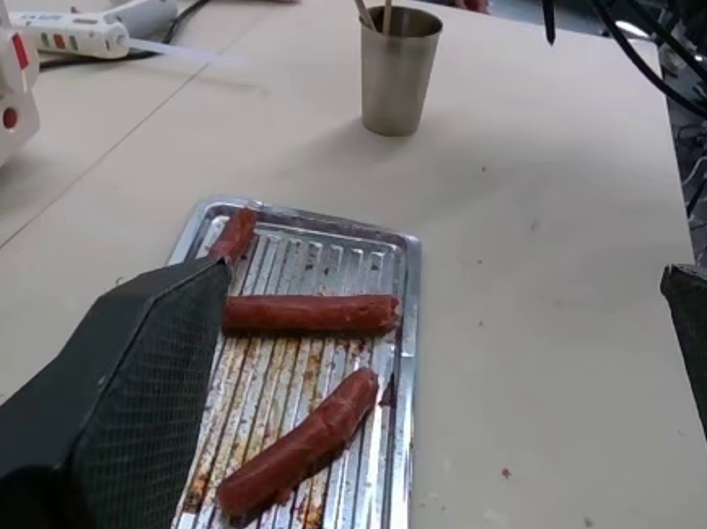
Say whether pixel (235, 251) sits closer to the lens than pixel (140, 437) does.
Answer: no
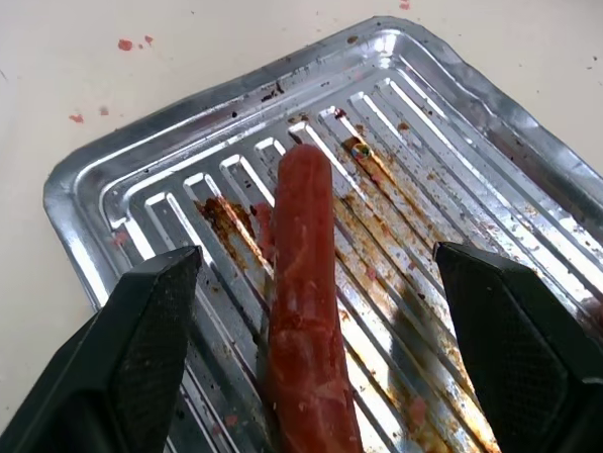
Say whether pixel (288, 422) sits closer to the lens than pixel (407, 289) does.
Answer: yes
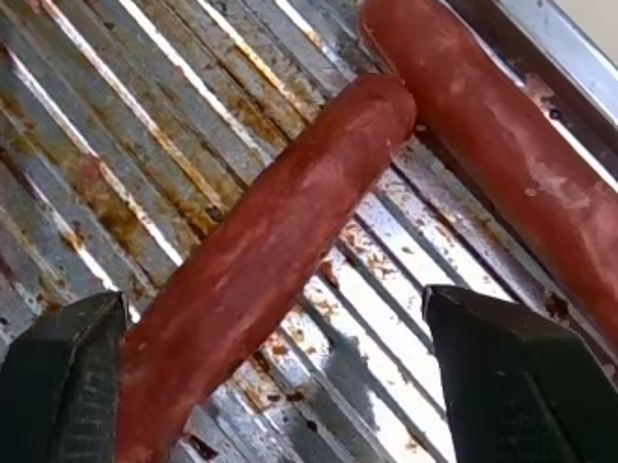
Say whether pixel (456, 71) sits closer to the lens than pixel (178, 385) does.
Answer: no
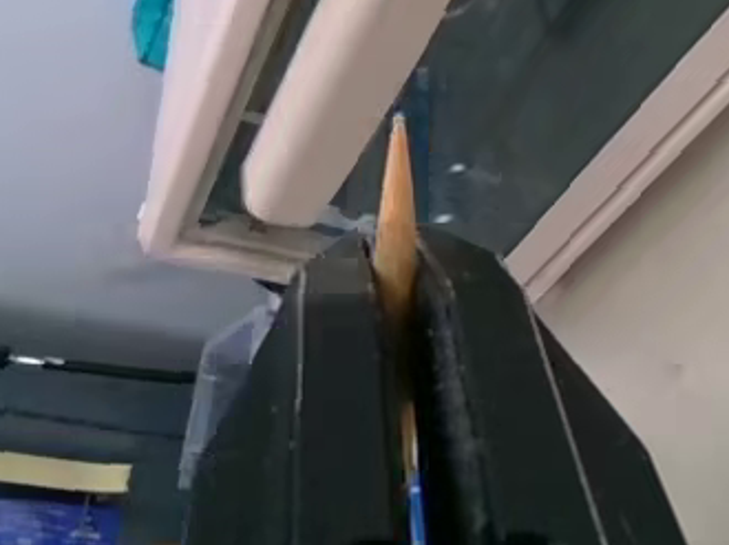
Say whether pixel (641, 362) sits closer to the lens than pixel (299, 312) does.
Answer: no
